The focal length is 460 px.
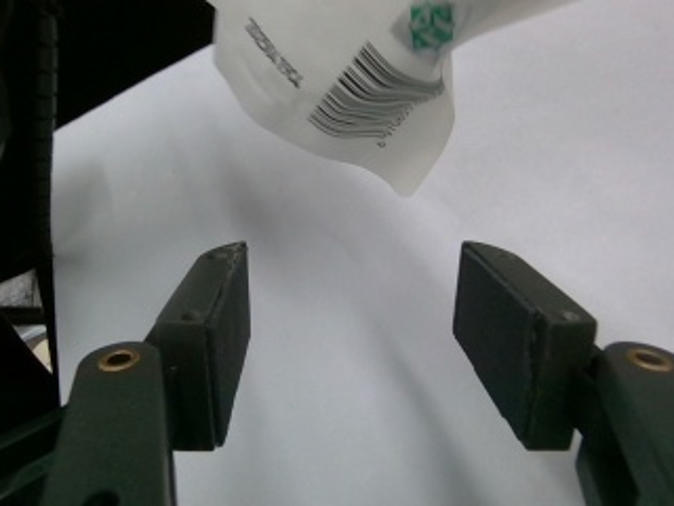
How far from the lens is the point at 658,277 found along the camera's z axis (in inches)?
6.25

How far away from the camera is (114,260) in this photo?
0.247 meters

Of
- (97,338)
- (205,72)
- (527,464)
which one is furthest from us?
(205,72)

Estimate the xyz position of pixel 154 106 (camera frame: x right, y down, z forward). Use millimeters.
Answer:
(-142, -114, 348)

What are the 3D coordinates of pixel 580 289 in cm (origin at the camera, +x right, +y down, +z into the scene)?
(8.5, 1.3, 16.4)

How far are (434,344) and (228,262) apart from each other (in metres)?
0.096

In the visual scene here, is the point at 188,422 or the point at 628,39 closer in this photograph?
the point at 188,422

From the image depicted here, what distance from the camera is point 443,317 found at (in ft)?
0.563

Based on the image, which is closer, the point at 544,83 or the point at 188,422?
the point at 188,422

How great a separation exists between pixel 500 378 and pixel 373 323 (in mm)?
95

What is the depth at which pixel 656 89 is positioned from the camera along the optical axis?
0.214 meters

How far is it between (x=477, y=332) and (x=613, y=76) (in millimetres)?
198

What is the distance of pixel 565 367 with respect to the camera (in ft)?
0.236

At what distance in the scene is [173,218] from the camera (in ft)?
0.836

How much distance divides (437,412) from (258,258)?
108 mm

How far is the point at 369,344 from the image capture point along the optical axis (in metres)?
0.173

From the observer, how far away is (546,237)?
18.1 cm
